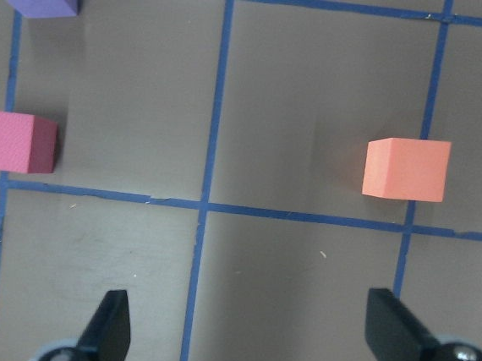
### Does the orange block at (406,168) appear on the left or right relative to the tool tip?
right

### Does the pink block at (11,141) appear on the left or right relative to the tool tip?
left

### Does the blue tape grid at (445,17) appear on the left or right relative to the tool tip?
right

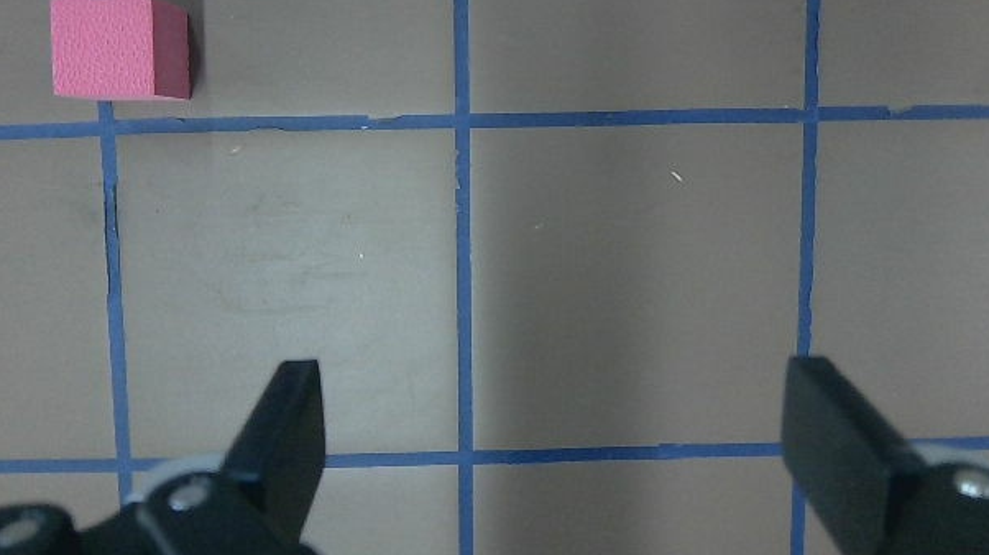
### Does the pink block at (119,45) appear on the left or right relative to the tool tip?
left

